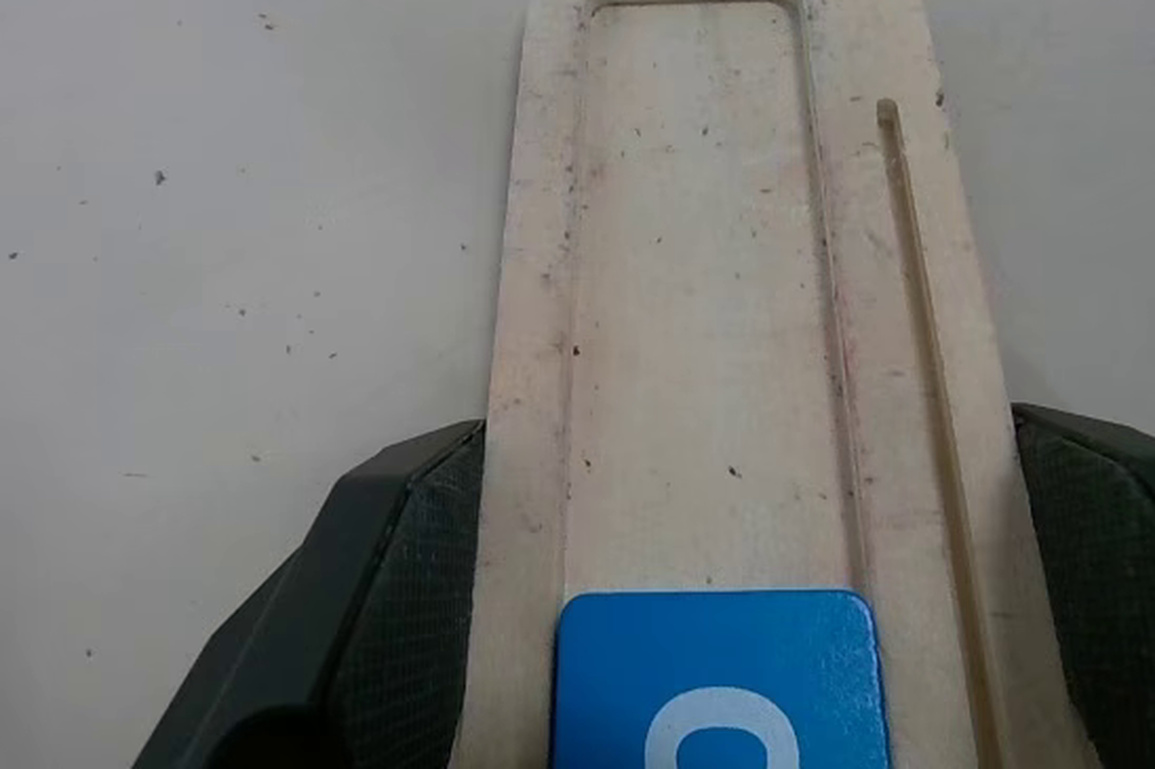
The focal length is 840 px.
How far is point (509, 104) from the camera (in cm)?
12.1
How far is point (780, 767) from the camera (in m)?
0.080
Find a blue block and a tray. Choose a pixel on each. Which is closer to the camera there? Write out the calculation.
Blue block: pixel (721, 746), depth ~ 8.1 cm
Tray: pixel (709, 314), depth ~ 10.9 cm
Comparison: 8.1 < 10.9
Answer: blue block
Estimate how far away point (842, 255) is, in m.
0.110
